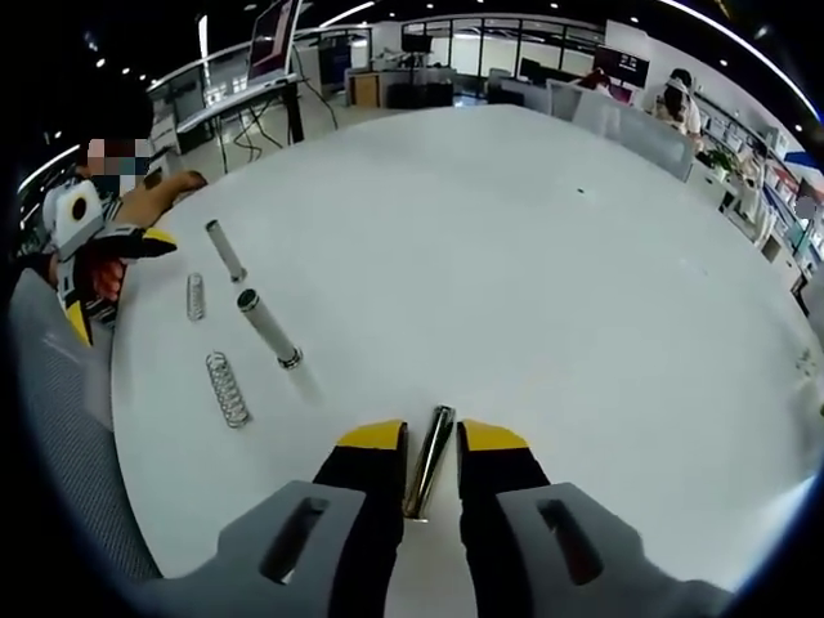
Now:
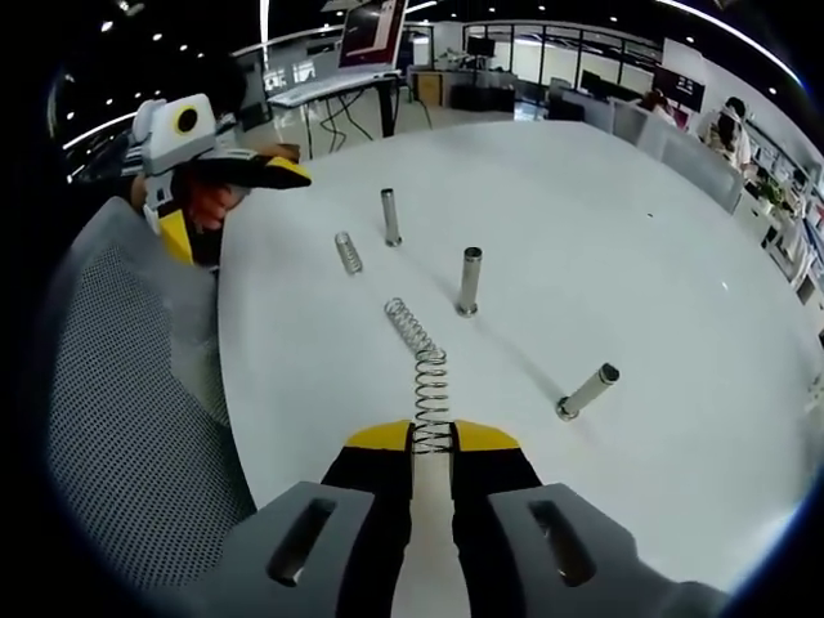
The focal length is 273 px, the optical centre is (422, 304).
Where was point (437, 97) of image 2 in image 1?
[374, 98]
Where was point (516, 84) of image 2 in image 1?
[455, 78]
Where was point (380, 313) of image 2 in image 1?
[213, 369]
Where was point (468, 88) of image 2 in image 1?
[405, 86]
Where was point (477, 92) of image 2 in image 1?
[414, 89]
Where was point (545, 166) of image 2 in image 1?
[450, 152]
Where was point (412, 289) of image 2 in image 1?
[244, 336]
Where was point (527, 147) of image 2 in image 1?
[435, 134]
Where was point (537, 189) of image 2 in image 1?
[431, 180]
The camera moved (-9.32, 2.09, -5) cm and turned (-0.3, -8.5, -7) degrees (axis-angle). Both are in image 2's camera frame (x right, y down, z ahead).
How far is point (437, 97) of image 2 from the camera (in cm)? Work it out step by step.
Same point in image 1: (374, 98)
Lens distortion: too large to triangulate
Depth ≈ 359.2 cm
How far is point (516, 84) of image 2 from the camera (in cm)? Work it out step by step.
Same point in image 1: (455, 78)
Lens distortion: too large to triangulate
Depth ≈ 340.4 cm
